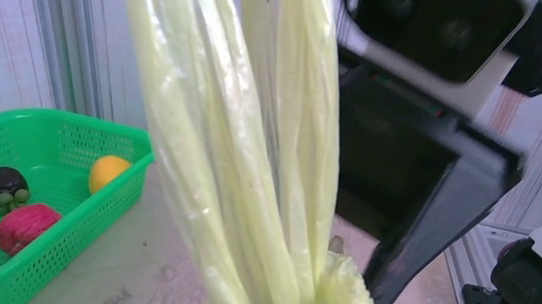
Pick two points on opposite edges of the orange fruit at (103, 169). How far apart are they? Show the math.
Actual span ≈ 5.6 cm
Edges: (88, 182), (119, 158)
Span in the image = √((119 - 88)² + (182 - 158)²) = 39 px
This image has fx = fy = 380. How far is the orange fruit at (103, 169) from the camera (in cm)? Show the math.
Distance from the camera = focal length × actual span / span in the image = 380 × 5.6 / 39 = 54.6 cm
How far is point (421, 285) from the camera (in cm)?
56.0
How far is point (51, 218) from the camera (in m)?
0.456
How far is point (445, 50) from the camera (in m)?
0.108
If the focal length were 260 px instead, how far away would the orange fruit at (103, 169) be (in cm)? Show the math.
Distance from the camera = focal length × actual span / span in the image = 260 × 5.6 / 39 = 37.3 cm
